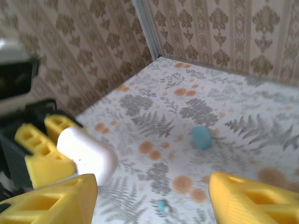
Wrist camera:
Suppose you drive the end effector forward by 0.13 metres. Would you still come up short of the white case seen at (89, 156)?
no
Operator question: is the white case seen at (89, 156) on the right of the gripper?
no
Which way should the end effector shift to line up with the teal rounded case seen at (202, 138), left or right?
right
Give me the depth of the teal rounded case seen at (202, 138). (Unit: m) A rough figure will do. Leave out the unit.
0.44
